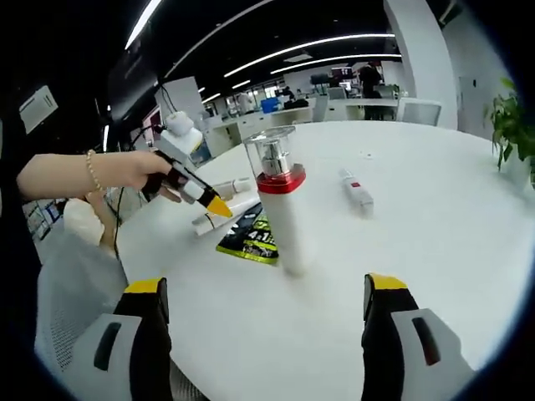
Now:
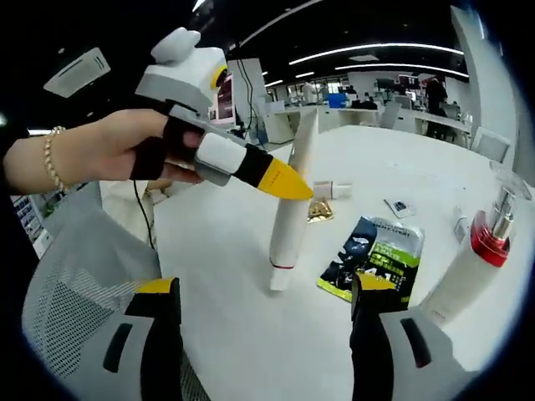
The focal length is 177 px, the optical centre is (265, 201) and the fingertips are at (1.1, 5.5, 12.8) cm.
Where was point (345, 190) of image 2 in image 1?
[245, 184]
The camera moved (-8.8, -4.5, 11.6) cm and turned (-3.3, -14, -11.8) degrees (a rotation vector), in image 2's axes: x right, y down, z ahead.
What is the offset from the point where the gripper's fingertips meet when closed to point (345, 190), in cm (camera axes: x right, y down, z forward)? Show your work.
Same point in image 1: (245, 184)
Lens distortion: too large to triangulate
Depth ~ 31.8 cm
Right of the camera ~ 15.6 cm
Down from the camera ~ -2.0 cm
Offset = (right, down, depth) - fingertips = (15.6, -2.0, 31.8) - (1.1, 5.5, 12.8) = (14.5, -7.5, 19.0) cm
If I closed now, would that point be between the fingertips? no
